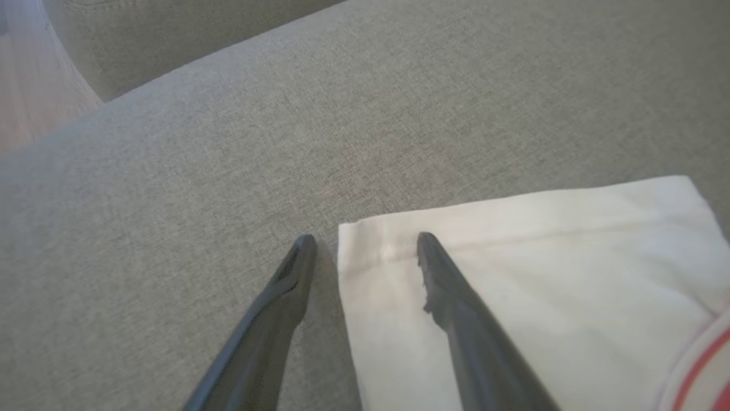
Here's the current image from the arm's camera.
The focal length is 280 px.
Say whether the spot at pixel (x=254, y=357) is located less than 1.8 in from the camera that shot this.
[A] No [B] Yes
A
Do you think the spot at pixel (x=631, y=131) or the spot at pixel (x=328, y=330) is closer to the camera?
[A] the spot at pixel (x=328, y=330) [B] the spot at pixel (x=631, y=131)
A
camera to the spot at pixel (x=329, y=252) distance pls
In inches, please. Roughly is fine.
4 in
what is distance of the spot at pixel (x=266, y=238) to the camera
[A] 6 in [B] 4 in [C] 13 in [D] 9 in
B
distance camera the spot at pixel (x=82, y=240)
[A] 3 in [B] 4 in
B
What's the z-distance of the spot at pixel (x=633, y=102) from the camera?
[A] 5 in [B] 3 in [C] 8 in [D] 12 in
A
